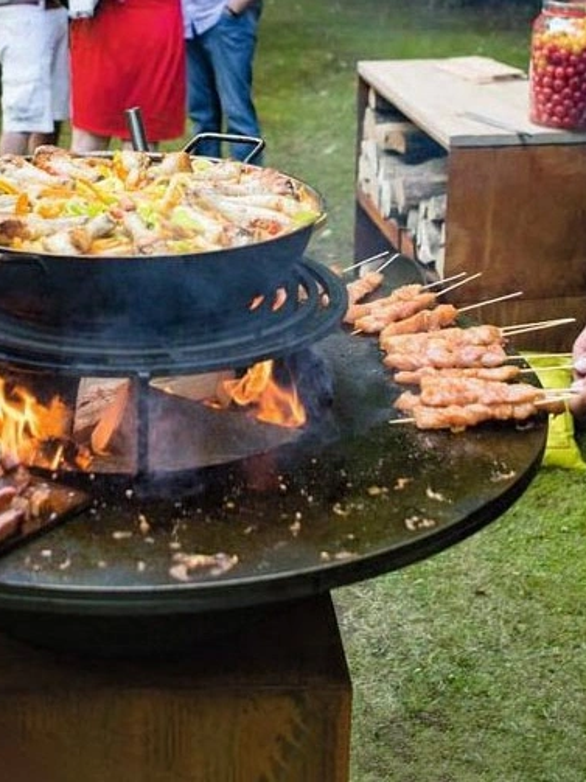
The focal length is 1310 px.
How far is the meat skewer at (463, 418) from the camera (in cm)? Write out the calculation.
Endpoints: (390, 421), (537, 413)
Actual span ≈ 31.0 cm
Span in the image = √((537 − 390)² + (421 − 413)²) = 147 px
Distance = focal length × actual span / span in the image = 1310 × 31.0 / 147 = 276.3 cm
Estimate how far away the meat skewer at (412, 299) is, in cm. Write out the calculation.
Endpoints: (345, 322), (481, 273)
Actual span ≈ 36.3 cm
Span in the image = √((481 − 345)² + (322 − 273)²) = 145 px
Distance = focal length × actual span / span in the image = 1310 × 36.3 / 145 = 328.0 cm
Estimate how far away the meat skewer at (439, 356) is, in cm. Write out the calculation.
Endpoints: (384, 360), (507, 355)
Actual span ≈ 28.5 cm
Span in the image = √((507 − 384)² + (360 − 355)²) = 123 px
Distance = focal length × actual span / span in the image = 1310 × 28.5 / 123 = 303.5 cm
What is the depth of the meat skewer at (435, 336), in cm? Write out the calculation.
Endpoints: (380, 342), (504, 333)
Actual span ≈ 29.7 cm
Span in the image = √((504 − 380)² + (342 − 333)²) = 124 px
Distance = focal length × actual span / span in the image = 1310 × 29.7 / 124 = 313.8 cm
